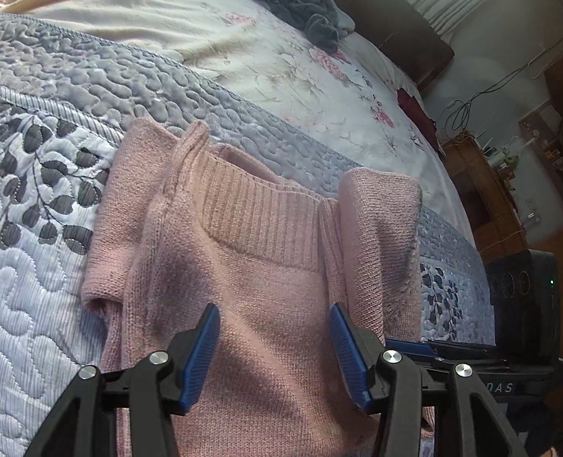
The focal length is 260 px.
Need the camera-distance difference: the pink sweater at (257, 291) minus pixel (138, 315).
2.8 in
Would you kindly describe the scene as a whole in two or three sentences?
A pink knitted garment lies partly folded on a grey-blue quilted cover with a leaf pattern, beside pale floral bedding. The black gripper fingers with blue pads reach in from the bottom of the view, and a black device is visible at the right. Wooden furniture and some dark cables against a wall appear in the background.
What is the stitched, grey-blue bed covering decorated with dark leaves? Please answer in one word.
Quilt
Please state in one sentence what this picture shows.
The picture shows a pink knitted garment lying on a quilted bed covering, with black and blue gripper fingers in the foreground.
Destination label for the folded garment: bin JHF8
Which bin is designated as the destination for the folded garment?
Bin JHF8
